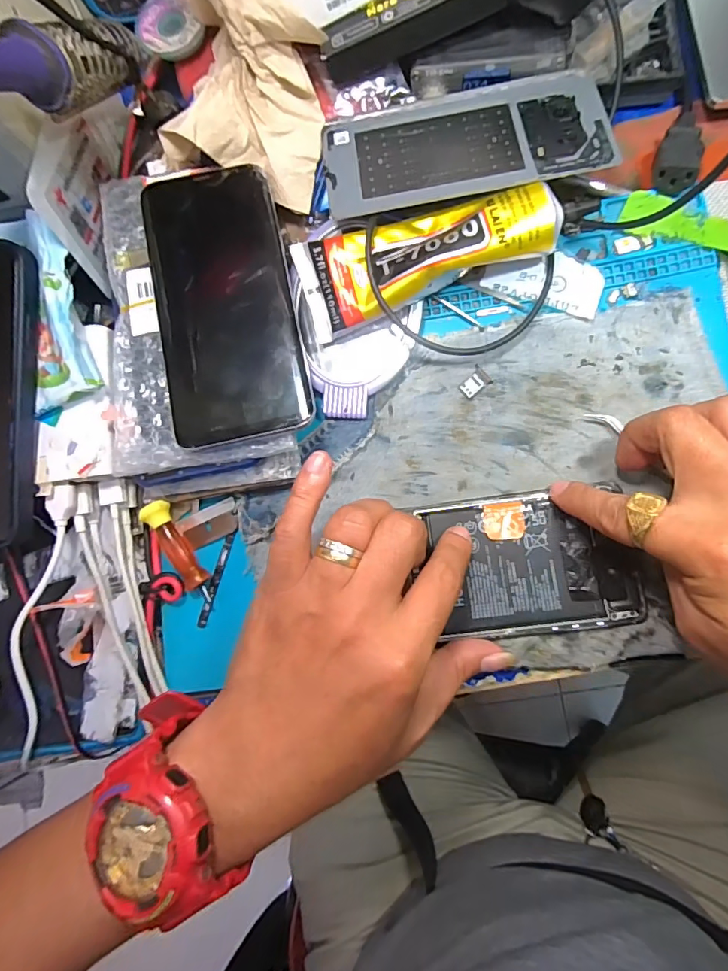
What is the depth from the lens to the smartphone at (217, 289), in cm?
24.7
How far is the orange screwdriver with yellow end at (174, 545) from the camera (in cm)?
26.6
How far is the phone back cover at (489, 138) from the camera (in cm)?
26.3
